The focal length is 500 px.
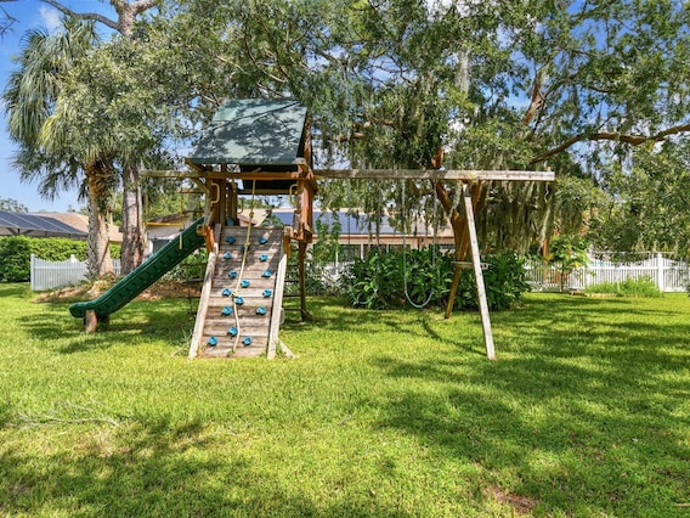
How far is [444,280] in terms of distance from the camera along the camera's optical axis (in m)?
10.1

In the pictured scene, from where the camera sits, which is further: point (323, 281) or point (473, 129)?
point (323, 281)

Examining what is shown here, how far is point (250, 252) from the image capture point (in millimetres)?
6404

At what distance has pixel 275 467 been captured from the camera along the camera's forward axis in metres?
2.66

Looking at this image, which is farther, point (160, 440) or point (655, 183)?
point (655, 183)

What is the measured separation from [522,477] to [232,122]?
540 centimetres

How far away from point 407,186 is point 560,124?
285 centimetres

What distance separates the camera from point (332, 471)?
2630 millimetres

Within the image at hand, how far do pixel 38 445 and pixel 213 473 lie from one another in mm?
1198

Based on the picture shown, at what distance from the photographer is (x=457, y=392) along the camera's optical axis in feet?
13.5

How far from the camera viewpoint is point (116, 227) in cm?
3096

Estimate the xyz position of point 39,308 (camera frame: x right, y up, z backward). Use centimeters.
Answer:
(-636, -102, -1016)

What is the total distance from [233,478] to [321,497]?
49 centimetres

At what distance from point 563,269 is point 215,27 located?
11984mm

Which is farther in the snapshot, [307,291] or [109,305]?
[307,291]

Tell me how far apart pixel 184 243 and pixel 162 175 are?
94cm

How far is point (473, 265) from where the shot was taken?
21.3 feet

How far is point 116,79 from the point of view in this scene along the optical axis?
592 cm

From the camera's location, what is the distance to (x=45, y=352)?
560cm

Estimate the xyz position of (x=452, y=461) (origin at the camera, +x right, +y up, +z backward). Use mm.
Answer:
(594, -1120, -2773)

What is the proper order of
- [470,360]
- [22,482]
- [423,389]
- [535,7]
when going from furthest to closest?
[535,7], [470,360], [423,389], [22,482]

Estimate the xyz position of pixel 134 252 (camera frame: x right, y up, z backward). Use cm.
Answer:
(-537, 17, -1252)

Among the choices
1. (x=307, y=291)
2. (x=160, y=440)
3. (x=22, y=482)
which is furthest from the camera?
(x=307, y=291)
